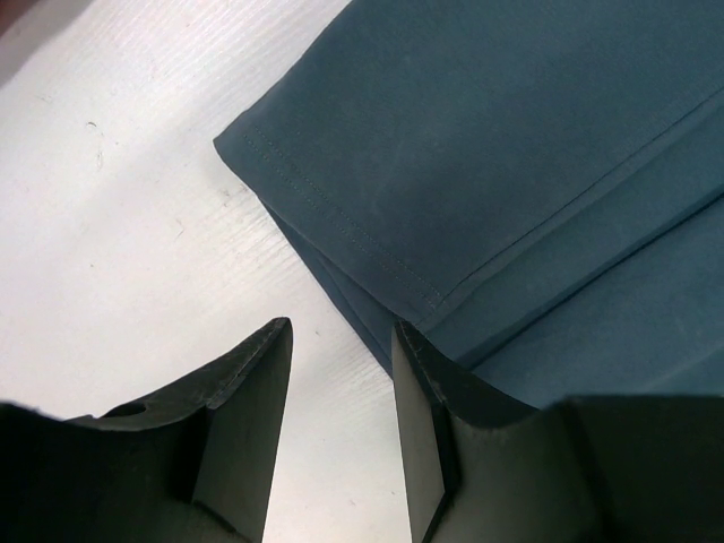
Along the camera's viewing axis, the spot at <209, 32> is 20 centimetres out.
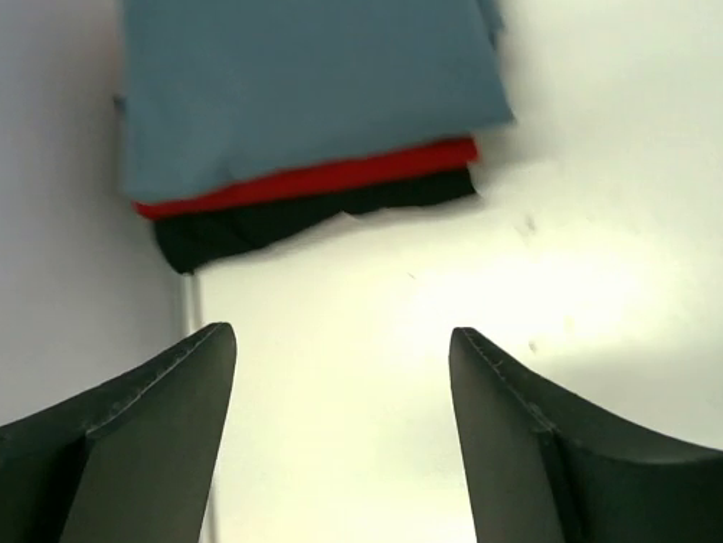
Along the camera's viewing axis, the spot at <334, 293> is 46 centimetres out.
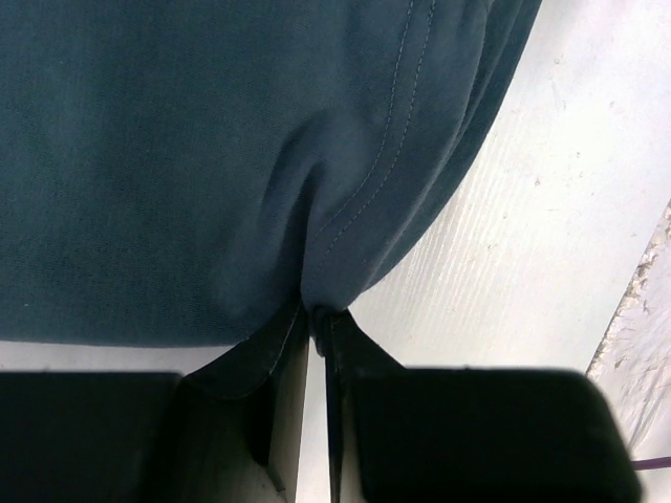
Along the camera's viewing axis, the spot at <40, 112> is 11 centimetres out.
